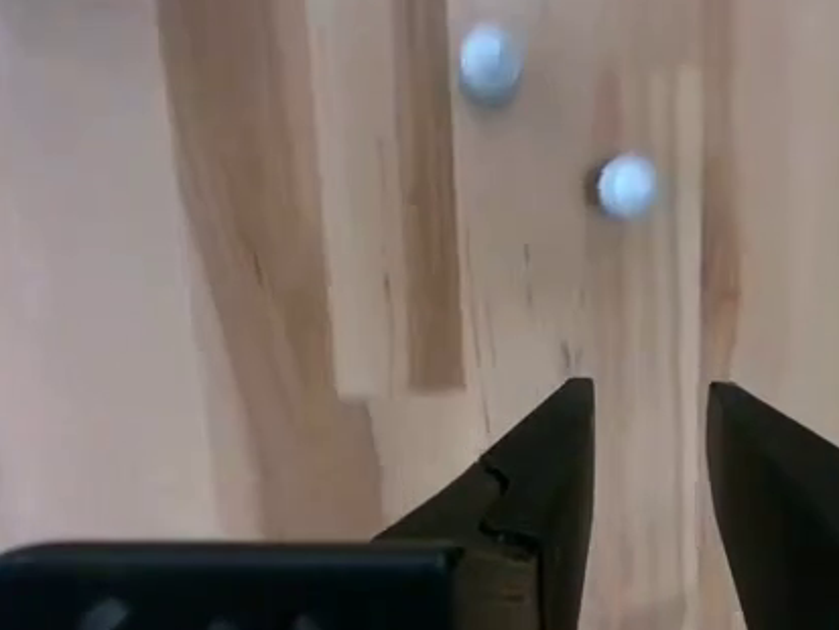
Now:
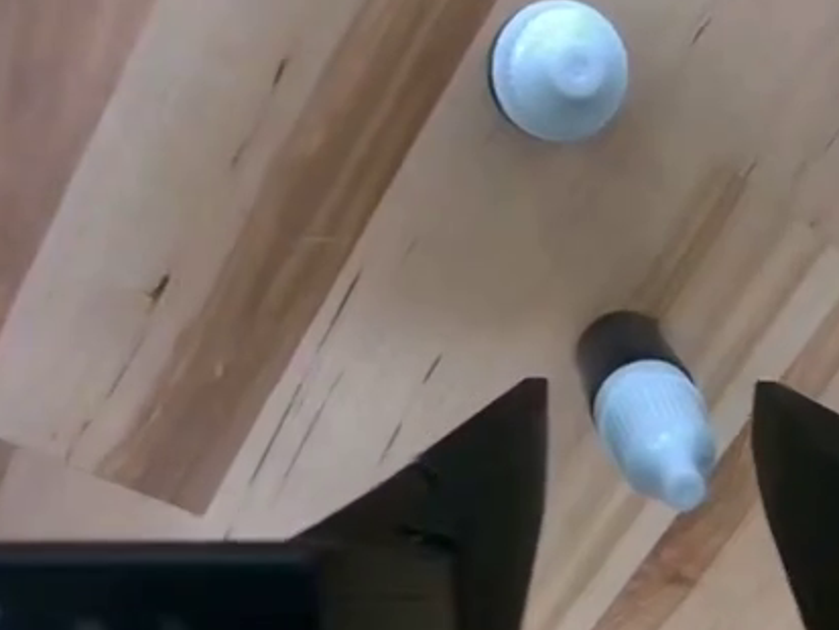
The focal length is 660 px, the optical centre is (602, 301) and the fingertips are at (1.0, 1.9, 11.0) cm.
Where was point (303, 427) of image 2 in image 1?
[485, 317]
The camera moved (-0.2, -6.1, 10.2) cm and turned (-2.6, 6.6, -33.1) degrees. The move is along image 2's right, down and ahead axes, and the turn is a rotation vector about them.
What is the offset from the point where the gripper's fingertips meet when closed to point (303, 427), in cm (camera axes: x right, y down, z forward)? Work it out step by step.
Match in image 1: (485, 317)
Lens distortion: small
Without the rotation = (485, 317) rotated by (2.6, -6.6, 33.1) degrees = (428, 198)
Shift in y = 198 - 427 = -229 px
Pixels from centre = 198 - 301 = -103 px
Depth = (focal length * move down - pixels from centre * move ahead) / shift = (660 * (-6.1) - (-103) * 10.2) / (-229) = (-4026 - (-1050.6)) / (-229) = -2975.4 / (-229) = 13.0 cm
Right of the camera = (x - centre x) * depth / focal length = (303 - 602) * 13.0 / 660 = -5.9 cm
Down from the camera = (y - centre y) * depth / focal length = (427 - 301) * 13.0 / 660 = 2.5 cm
Offset = (right, down, depth) - fingertips = (-5.9, 2.5, 13.0) - (1.0, 1.9, 11.0) = (-6.9, 0.6, 2.0) cm
Between the fingers? no
